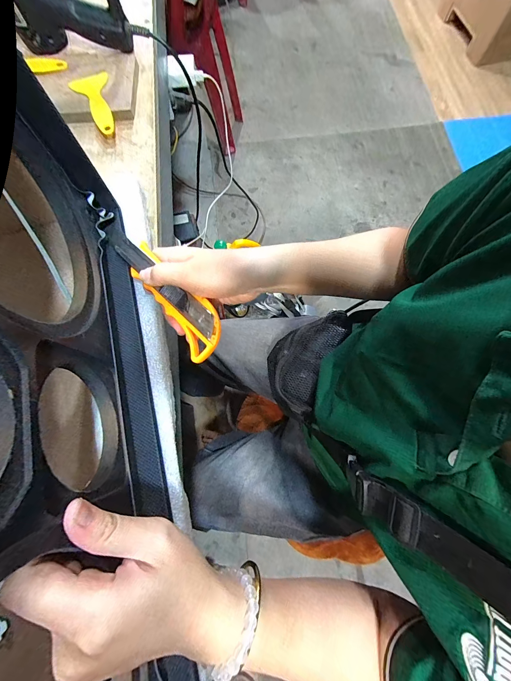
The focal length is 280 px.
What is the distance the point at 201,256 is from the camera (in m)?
0.238

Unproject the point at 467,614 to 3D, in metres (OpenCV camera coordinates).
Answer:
(0.125, 0.162, 0.163)

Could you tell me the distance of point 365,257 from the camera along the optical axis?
0.285 meters

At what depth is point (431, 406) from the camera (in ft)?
0.622

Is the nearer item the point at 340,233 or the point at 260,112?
the point at 340,233

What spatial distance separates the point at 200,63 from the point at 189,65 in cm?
75.2

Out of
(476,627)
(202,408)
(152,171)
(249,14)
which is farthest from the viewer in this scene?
(249,14)

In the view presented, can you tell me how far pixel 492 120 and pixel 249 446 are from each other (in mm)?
2149

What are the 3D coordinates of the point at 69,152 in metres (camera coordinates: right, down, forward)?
(-0.159, -0.161, 0.237)

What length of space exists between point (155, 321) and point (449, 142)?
6.216ft

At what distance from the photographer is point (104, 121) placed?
14.96 inches

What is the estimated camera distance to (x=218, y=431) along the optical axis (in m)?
1.010

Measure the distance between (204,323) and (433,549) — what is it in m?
0.231

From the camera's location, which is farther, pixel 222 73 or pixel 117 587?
pixel 222 73

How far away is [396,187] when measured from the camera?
1.400m

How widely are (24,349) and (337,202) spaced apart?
5.036ft

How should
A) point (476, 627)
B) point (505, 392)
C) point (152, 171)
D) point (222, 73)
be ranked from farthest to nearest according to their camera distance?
point (222, 73), point (152, 171), point (476, 627), point (505, 392)

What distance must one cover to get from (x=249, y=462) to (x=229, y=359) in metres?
0.196

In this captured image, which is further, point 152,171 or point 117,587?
point 152,171

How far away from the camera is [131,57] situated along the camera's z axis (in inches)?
16.59

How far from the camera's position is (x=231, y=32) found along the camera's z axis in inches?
66.86

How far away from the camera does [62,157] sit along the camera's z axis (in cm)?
23.4

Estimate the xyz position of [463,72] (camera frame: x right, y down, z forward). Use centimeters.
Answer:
(122.3, -157.6, 162.5)
